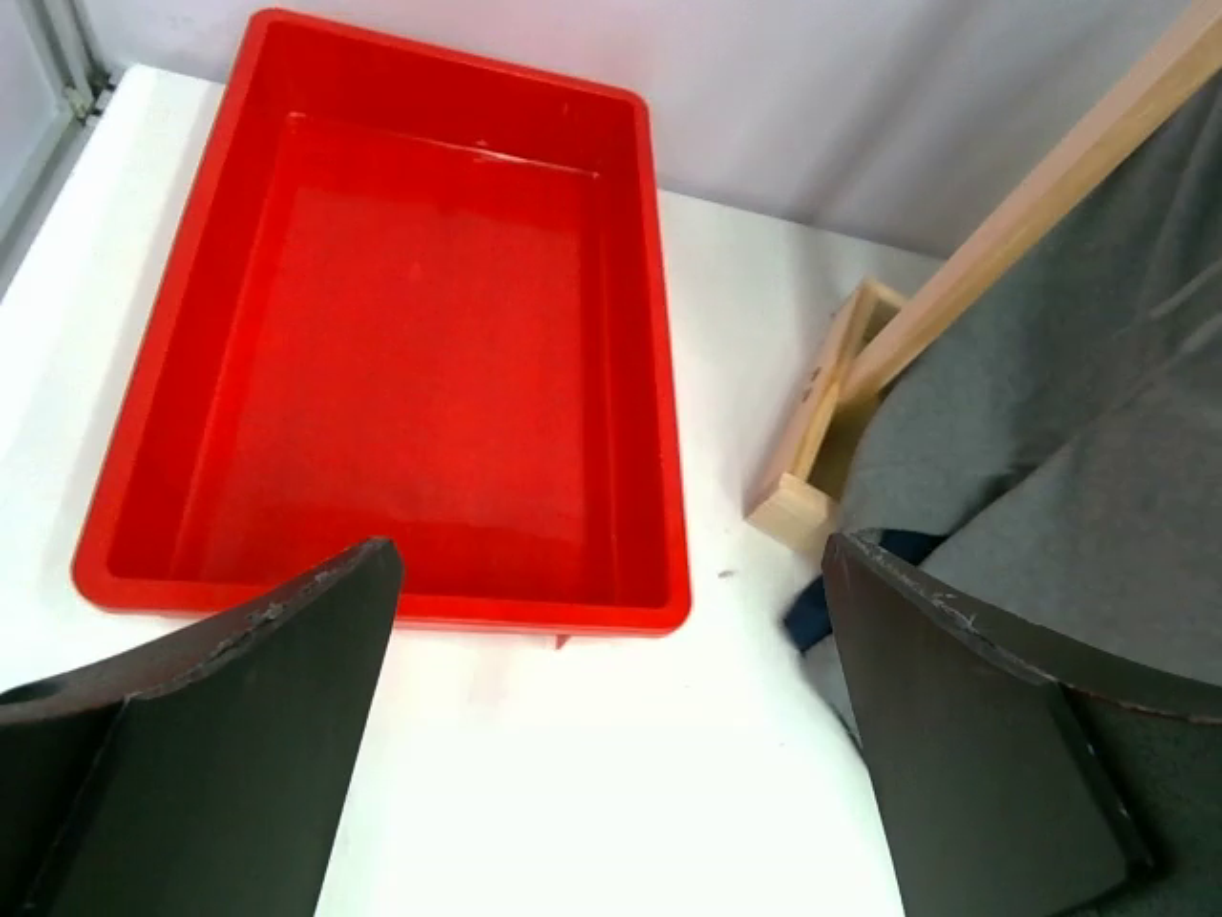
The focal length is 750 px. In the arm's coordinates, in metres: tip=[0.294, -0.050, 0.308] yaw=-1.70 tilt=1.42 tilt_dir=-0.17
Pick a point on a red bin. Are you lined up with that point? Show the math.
Red bin: at (382, 325)
Spot straight below the gripper: (465, 769)
Error right in the picture ≈ -0.084 m
Error up in the picture ≈ 0.280 m
Picture right, in the arm's axes = (cos(yaw), sin(yaw)) = (cos(-1.70), sin(-1.70)) = (-0.129, -0.992)
Picture up, in the arm's axes = (-sin(yaw), cos(yaw)) = (0.992, -0.129)
Move = error right × picture right + error up × picture up = -0.084 × (-0.129, -0.992) + 0.280 × (0.992, -0.129) = (0.289, 0.047) m
Goal = tip + move = (0.294, -0.050) + (0.289, 0.047) = (0.583, -0.003) m
Distance to move = √(0.289² + 0.047²) = 0.293 m
Lined up (within 0.02 m)? 0.293 ≥ 0.02, so no
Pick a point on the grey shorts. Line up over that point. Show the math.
Grey shorts: at (1070, 459)
Spot straight below the gripper: (465, 769)
Error right in the picture ≈ 0.312 m
Error up in the picture ≈ 0.152 m
Picture right, in the arm's axes = (cos(yaw), sin(yaw)) = (cos(-1.70), sin(-1.70)) = (-0.129, -0.992)
Picture up, in the arm's axes = (-sin(yaw), cos(yaw)) = (0.992, -0.129)
Move = error right × picture right + error up × picture up = 0.312 × (-0.129, -0.992) + 0.152 × (0.992, -0.129) = (0.111, -0.329) m
Goal = tip + move = (0.294, -0.050) + (0.111, -0.329) = (0.405, -0.379) m
Distance to move = √(0.111² + (-0.329)²) = 0.347 m
Lined up before the move (within 0.02 m)? 0.347 ≥ 0.02, so no
